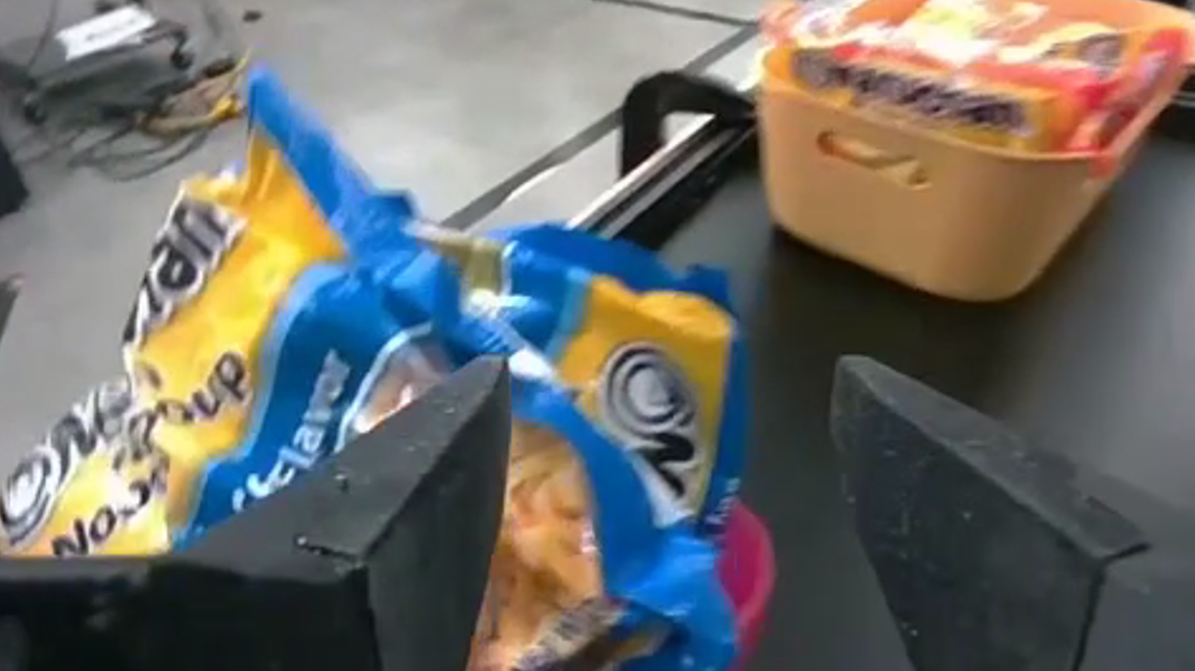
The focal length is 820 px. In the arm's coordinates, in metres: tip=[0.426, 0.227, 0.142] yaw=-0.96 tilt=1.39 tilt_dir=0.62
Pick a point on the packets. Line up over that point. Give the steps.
Packets: at (416, 343)
Spot straight below the gripper: (672, 643)
Gap right in the image ≈ -0.040 m
Gap up in the image ≈ 0.022 m
Image right, in the arm's axes = (cos(yaw), sin(yaw)) = (cos(-0.96), sin(-0.96)) = (0.574, -0.819)
Image up, in the arm's axes = (-sin(yaw), cos(yaw)) = (0.819, 0.574)
Move = gap right × image right + gap up × image up = -0.040 × (0.574, -0.819) + 0.022 × (0.819, 0.574) = (-0.005, 0.045) m
Goal = tip + move = (0.426, 0.227) + (-0.005, 0.045) = (0.421, 0.272) m
Length of the move = √((-0.005)² + 0.045²) = 0.045 m
Lined up already (within 0.02 m)? 0.045 ≥ 0.02, so no
